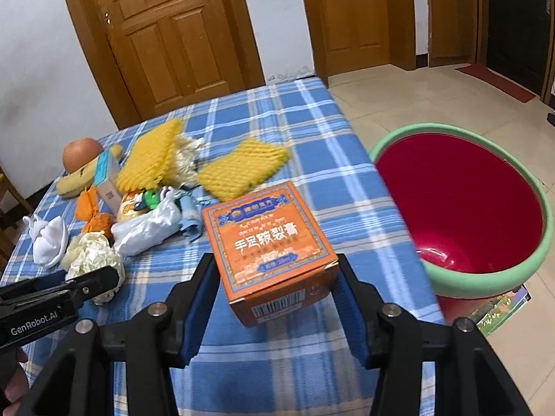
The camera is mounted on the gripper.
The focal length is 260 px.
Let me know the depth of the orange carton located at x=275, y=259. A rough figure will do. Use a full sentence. The camera is separated from the orange carton located at x=275, y=259 by 10 centimeters.
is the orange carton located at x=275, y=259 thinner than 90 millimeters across Yep.
